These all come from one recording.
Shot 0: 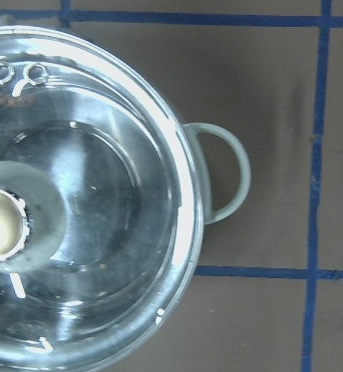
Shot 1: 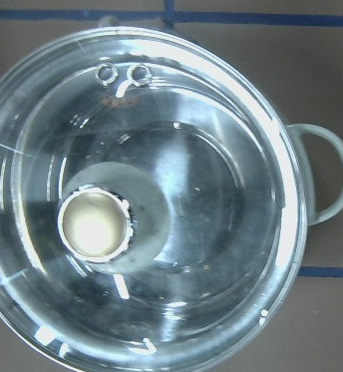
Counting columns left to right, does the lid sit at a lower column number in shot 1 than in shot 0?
no
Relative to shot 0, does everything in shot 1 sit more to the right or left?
right
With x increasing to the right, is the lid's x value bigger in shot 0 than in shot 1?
no
